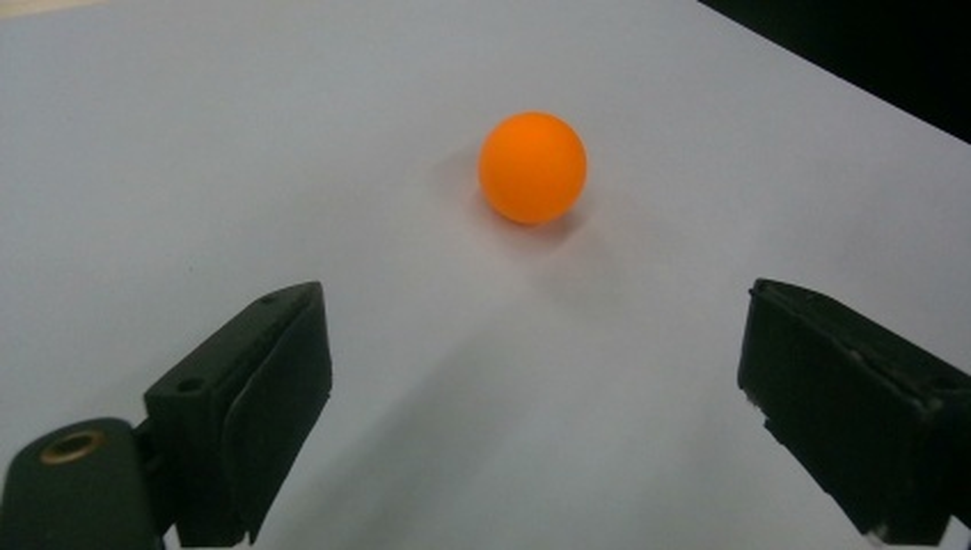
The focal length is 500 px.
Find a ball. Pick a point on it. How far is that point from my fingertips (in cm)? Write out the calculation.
Where the fingertips would meet: at (528, 308), depth ≈ 11.4 cm
Ball: at (532, 168), depth ≈ 16.7 cm
Forward = object depth - fingertip depth = 16.7 - 11.4 = 5.3 cm
Right of the fingertips ≈ 0.6 cm
Down from the fingertips ≈ -4.3 cm
Total distance = √(forward² + right² + down²) = √(5.3² + 0.6² + (-4.3)²) = 6.9 cm
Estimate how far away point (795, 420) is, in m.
0.069
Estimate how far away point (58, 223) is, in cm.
15.7
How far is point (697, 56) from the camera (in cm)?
30.4
